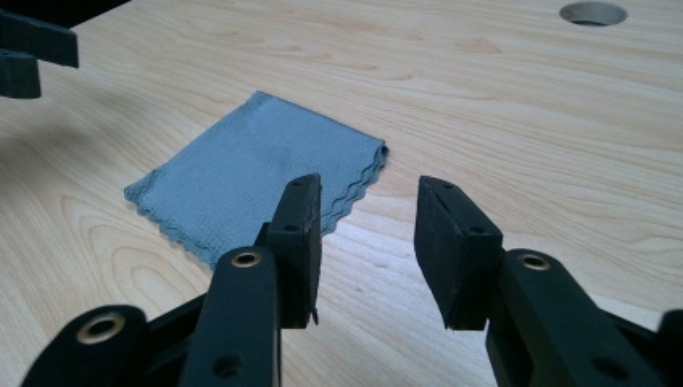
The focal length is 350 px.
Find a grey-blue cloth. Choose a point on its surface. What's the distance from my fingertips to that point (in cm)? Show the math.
Where the fingertips would meet: at (368, 213), depth ~ 11.2 cm
Grey-blue cloth: at (210, 194), depth ~ 21.4 cm
Ahead = object depth - fingertip depth = 21.4 - 11.2 = 10.2 cm
Right of the fingertips ~ -8.9 cm
Down from the fingertips ~ -0.6 cm
Distance = sqrt(ahead**2 + right**2 + down**2) = sqrt(10.2**2 + (-8.9)**2 + (-0.6)**2) = 13.6 cm
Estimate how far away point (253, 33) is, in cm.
36.8
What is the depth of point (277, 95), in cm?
28.1
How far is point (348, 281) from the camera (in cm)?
16.6
